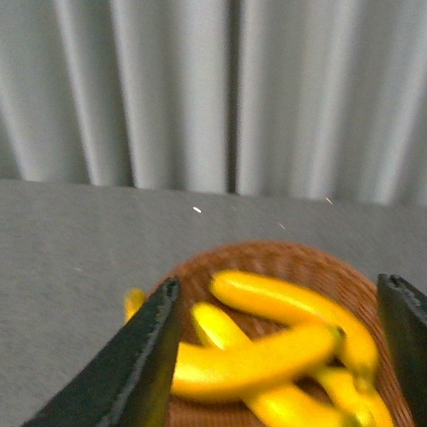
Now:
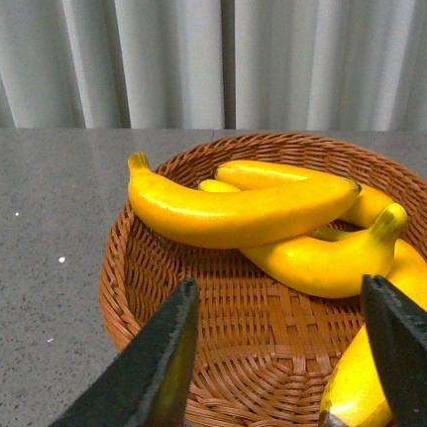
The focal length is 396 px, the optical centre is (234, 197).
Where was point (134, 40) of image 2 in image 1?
[140, 110]
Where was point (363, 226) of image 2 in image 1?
[344, 361]
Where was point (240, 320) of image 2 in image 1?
out of view
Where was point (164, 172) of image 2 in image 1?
hidden
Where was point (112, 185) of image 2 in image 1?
[113, 272]
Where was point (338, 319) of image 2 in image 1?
out of view
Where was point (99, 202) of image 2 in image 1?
[100, 295]
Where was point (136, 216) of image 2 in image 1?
hidden
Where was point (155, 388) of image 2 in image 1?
on the gripper
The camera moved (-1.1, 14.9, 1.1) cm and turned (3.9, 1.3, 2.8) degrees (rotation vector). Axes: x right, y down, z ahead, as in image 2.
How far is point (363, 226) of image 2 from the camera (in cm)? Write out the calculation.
Same point in image 1: (344, 361)
Lens distortion: small
Without the rotation = (344, 361) rotated by (-3.9, -1.3, -2.8) degrees = (346, 387)
Disparity in y = 387 - 226 = 161 px
Pixels from centre = 387 - 197 = 190 px
Depth = (focal length * move down - pixels from centre * move ahead) / disparity = (396 * 14.9 - 190 * 1.1) / 161 = (5900.4 - 209) / 161 = 5691.4 / 161 = 35.4 cm
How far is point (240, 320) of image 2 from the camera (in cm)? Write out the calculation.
Same point in image 1: out of view, so can't triangulate
Estimated depth: about 27.9 cm
